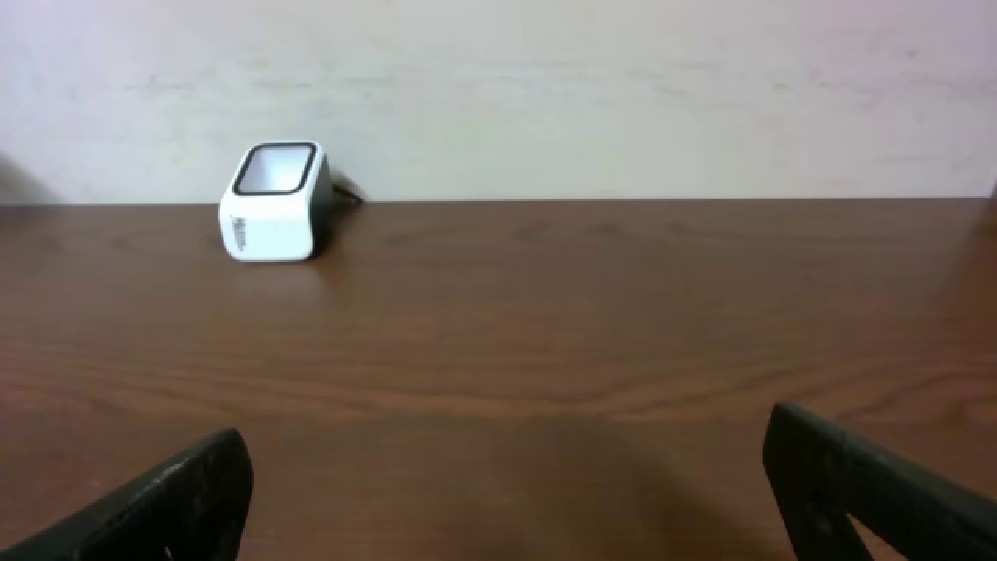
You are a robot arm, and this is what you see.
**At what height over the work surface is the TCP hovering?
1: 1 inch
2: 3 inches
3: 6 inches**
3

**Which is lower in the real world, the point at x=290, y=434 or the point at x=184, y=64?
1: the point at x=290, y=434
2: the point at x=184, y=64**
1

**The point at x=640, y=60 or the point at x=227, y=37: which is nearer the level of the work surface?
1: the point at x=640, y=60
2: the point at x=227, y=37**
1

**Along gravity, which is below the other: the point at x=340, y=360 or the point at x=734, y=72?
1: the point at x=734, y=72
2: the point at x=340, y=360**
2

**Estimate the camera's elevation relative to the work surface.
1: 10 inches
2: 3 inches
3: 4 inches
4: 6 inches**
1

